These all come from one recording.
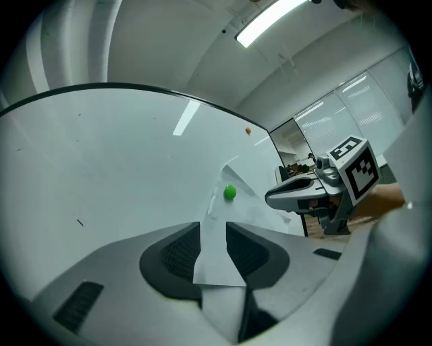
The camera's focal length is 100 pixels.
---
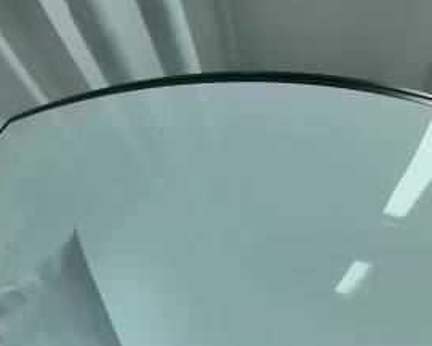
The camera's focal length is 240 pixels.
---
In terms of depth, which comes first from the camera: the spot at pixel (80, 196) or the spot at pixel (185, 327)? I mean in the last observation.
The spot at pixel (185, 327) is closest.
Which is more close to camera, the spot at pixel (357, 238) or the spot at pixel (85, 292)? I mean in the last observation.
The spot at pixel (357, 238) is in front.
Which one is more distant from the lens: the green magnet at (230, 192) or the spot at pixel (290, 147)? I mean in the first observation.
The spot at pixel (290, 147) is further away.
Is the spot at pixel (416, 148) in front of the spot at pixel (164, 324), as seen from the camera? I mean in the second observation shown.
No
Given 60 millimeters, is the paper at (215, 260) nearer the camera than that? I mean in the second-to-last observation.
No
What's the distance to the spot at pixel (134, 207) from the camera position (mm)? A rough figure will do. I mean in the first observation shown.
Around 106 millimeters.
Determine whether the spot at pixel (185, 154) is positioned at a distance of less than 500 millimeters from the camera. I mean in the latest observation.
Yes
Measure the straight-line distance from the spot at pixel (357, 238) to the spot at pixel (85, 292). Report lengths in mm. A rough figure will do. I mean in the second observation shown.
~184 millimeters
